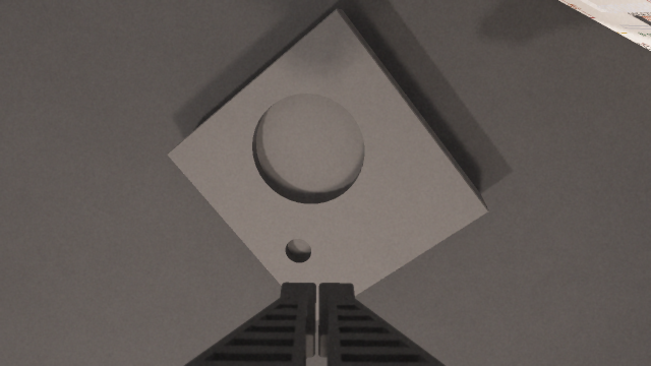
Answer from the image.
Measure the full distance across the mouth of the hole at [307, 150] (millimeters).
52
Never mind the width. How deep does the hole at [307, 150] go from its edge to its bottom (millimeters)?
7
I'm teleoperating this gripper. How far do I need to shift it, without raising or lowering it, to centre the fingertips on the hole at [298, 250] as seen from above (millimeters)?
39
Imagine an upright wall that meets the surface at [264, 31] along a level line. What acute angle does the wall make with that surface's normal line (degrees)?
0
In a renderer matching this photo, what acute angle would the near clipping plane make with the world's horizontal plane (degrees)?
19
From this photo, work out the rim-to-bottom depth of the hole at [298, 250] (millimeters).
6
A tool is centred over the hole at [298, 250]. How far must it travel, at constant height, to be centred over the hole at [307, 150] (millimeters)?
51
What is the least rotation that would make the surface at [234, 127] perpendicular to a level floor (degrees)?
90
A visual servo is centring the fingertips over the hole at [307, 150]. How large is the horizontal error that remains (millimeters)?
26
